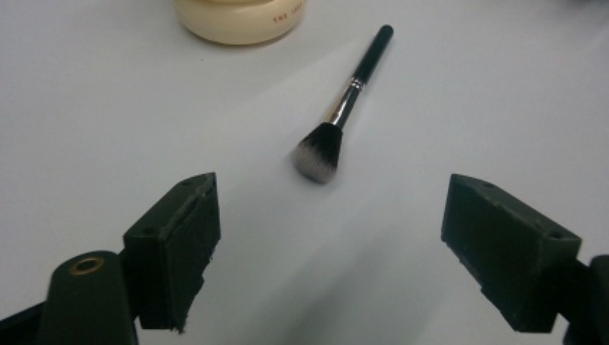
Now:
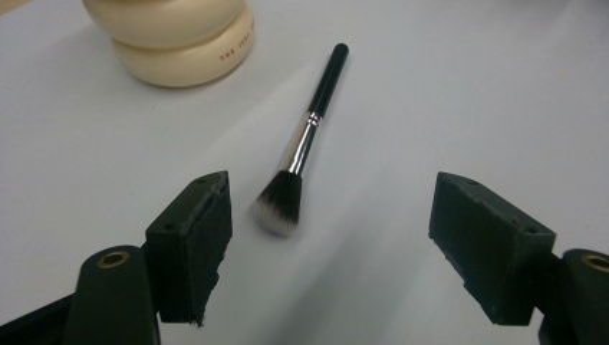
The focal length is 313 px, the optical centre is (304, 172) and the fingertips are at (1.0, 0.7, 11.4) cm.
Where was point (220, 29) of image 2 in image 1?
out of view
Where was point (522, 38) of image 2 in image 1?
[563, 42]
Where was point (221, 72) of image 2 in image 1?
[271, 36]
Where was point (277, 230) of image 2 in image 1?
[316, 173]
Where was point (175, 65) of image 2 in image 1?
[231, 20]
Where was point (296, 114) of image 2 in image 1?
[338, 81]
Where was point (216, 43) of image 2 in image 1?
[271, 5]
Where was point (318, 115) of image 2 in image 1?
[362, 81]
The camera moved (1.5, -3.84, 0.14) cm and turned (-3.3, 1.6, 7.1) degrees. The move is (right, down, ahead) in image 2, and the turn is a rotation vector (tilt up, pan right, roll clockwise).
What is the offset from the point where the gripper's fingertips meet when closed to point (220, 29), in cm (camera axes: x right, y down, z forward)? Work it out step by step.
Same point in image 1: out of view, so can't triangulate
Depth ≈ 20.0 cm
Right of the camera = (x − centre x) × depth ÷ focal length = (220 − 304) × 20.0 ÷ 313 = -5.4 cm
Down from the camera = (y − centre y) × depth ÷ focal length = (29 − 172) × 20.0 ÷ 313 = -9.1 cm
Offset = (right, down, depth) − fingertips = (-5.4, -9.1, 20.0) − (1.0, 0.7, 11.4) = (-6.4, -9.8, 8.6) cm
Between the fingers? no
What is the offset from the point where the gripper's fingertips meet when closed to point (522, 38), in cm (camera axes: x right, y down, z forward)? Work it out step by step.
Same point in image 1: (563, 42)
Lens distortion: small
With the camera's turn undone = (563, 42) rotated by (3.3, -1.6, -7.1) degrees = (537, -8)
Parallax in y = -8 − 38 = -46 px
Pixels from centre = -8 − 172 = -180 px
Depth = (focal length × move down − pixels from centre × move ahead) ÷ parallax = (313 × (-3.84) − (-180) × 0.14) ÷ (-46) = (-1201.92 − (-25.2)) ÷ (-46) = -1176.72 ÷ (-46) = 25.6 cm
Right of the camera ≈ 18.0 cm
Down from the camera ≈ -11.2 cm
Offset = (right, down, depth) − fingertips = (18.0, -11.2, 25.6) − (1.0, 0.7, 11.4) = (17.0, -11.9, 14.2) cm
Between the fingers? no
